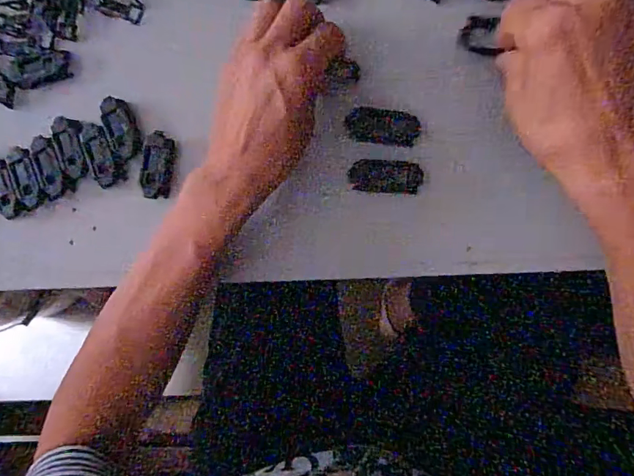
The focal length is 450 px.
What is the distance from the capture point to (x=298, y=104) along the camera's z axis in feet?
0.885

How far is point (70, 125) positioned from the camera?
0.341 m

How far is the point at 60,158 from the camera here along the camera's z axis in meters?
0.343

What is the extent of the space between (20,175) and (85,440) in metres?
0.216

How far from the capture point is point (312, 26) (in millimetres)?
280

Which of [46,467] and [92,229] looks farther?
[92,229]

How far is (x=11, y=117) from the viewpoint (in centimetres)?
35.0

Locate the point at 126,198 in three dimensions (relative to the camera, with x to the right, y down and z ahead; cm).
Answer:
(-15.3, -3.2, 34.8)

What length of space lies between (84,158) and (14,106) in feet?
0.263

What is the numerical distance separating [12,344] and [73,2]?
0.670m

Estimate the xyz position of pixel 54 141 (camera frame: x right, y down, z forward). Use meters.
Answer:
(-0.211, -0.077, 0.343)

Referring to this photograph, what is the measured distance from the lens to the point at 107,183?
344mm

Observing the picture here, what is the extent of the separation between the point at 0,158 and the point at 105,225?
10.5 centimetres

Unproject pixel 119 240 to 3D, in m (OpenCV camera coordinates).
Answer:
(-0.160, 0.001, 0.348)

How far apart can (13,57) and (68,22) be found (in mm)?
55

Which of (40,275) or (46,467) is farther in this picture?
(40,275)

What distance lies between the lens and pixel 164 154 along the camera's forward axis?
1.107 feet

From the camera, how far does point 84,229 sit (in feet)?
1.150

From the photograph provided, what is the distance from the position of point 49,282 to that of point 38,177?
8.6 centimetres

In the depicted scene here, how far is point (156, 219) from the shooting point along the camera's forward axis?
0.344 metres
